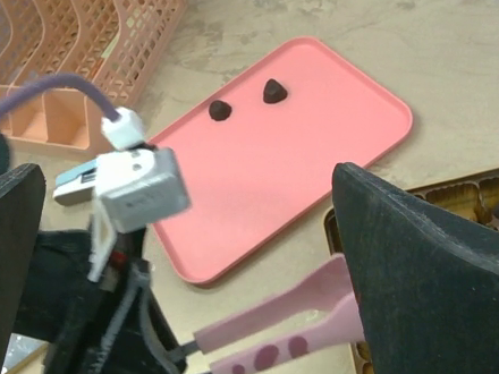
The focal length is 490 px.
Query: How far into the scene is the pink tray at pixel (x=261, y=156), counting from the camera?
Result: The pink tray at pixel (x=261, y=156) sits 57.9 centimetres from the camera.
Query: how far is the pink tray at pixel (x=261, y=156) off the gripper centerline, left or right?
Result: To line the gripper up with the pink tray at pixel (x=261, y=156), it needs to move 8.3 centimetres to the right.
